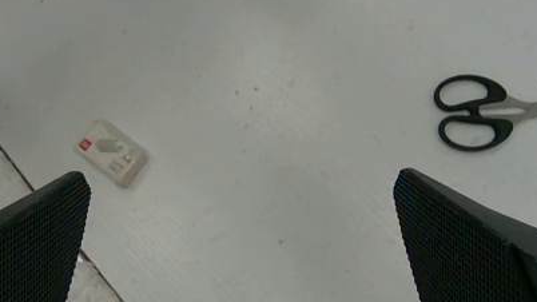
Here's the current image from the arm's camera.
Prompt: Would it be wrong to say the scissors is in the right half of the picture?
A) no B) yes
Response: A

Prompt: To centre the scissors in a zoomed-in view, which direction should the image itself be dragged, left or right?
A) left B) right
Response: A

